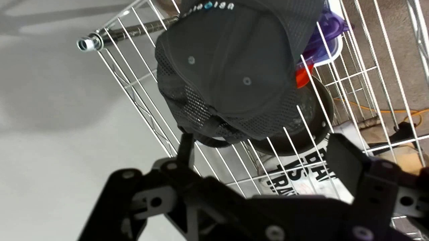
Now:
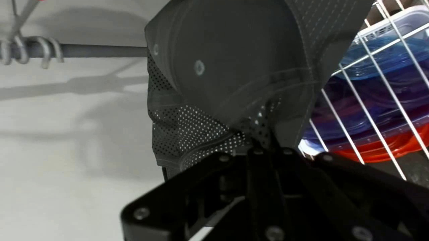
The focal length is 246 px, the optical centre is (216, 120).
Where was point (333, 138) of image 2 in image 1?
hidden
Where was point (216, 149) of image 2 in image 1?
moved
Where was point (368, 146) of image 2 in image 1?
hidden
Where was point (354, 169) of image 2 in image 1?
on the gripper
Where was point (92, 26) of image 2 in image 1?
out of view
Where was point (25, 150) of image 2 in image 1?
out of view
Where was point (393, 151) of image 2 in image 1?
hidden
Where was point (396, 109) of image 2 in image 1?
hidden
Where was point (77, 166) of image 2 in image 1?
out of view
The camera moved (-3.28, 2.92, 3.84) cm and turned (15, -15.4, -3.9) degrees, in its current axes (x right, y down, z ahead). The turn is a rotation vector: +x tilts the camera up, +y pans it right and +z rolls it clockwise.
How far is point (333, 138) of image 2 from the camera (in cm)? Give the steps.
Same point in image 1: hidden, so can't triangulate
Depth ~ 46.2 cm
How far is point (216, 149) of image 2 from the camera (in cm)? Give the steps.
Same point in image 1: it moved, so can't triangulate
Depth ~ 17.4 cm
